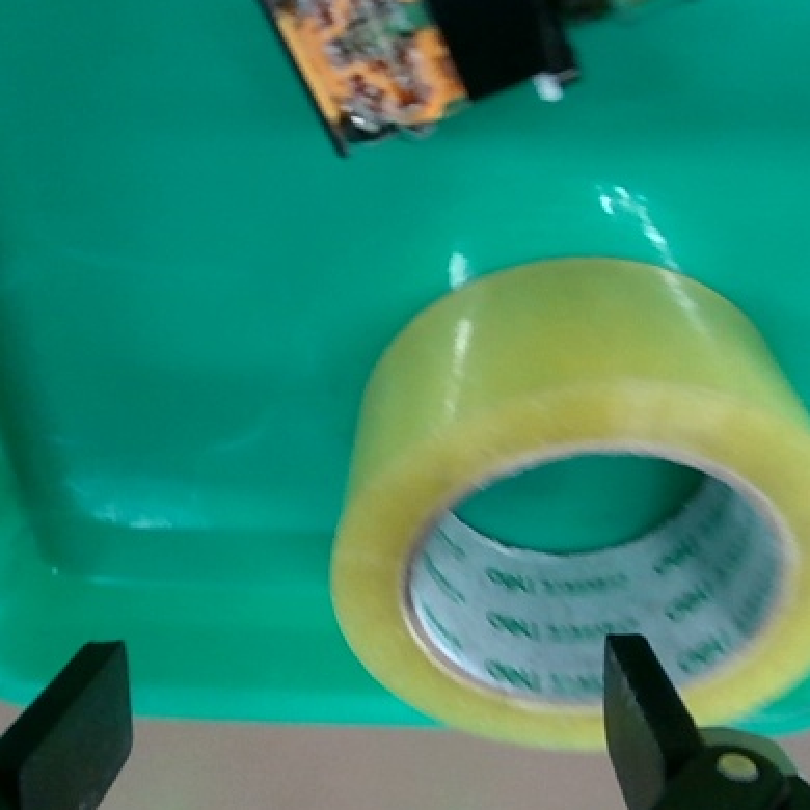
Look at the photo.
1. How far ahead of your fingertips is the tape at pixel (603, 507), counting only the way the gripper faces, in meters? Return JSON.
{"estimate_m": 0.06}
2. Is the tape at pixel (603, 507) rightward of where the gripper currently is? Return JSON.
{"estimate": true}
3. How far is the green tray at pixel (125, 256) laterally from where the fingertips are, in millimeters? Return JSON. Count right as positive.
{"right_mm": -57}
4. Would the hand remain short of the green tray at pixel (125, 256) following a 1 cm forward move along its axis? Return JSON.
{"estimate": true}
